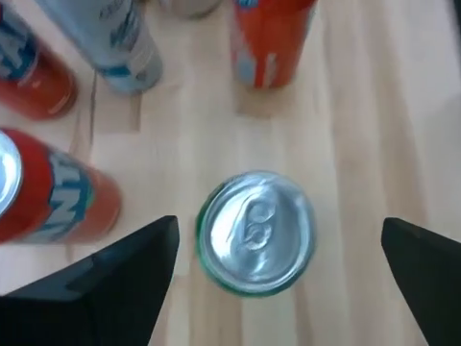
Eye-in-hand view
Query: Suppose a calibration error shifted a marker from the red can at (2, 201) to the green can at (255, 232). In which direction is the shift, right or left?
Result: right
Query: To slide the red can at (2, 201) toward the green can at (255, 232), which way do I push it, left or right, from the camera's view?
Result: right
